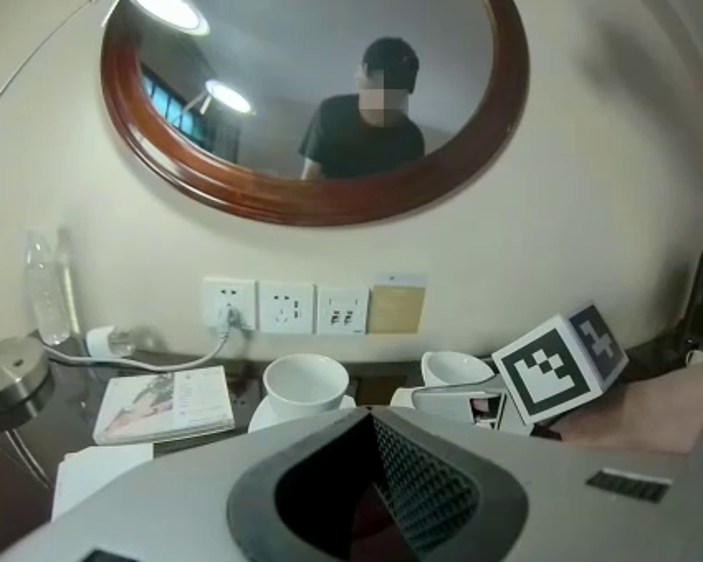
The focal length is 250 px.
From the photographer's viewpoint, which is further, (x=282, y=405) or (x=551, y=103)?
(x=551, y=103)

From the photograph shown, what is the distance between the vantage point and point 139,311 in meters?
0.38

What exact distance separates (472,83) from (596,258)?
570 millimetres

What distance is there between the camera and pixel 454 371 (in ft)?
0.99

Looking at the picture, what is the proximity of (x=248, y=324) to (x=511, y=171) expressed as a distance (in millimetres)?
573

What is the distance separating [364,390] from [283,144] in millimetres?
401

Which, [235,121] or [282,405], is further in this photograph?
[235,121]

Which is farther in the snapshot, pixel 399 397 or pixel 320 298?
pixel 320 298

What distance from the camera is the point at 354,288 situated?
0.42m

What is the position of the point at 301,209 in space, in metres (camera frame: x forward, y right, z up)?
(0.360, -0.074, 0.107)

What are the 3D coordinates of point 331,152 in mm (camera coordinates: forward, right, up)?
(352, -32, 194)

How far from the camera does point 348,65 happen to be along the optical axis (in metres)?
0.32

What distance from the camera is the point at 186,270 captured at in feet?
1.24

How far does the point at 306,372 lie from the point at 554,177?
2.046 feet

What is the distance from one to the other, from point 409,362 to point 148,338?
501mm

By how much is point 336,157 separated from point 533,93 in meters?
0.46

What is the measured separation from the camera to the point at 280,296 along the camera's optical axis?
0.41 m

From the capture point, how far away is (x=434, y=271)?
443 millimetres

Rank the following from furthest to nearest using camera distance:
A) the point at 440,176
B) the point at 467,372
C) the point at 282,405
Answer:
the point at 440,176 > the point at 467,372 > the point at 282,405

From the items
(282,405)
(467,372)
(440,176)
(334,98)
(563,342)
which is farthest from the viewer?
(440,176)

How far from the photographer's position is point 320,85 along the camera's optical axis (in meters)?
0.33

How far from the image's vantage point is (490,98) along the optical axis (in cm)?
35.9

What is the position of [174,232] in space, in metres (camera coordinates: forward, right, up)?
(0.361, -0.289, 0.079)
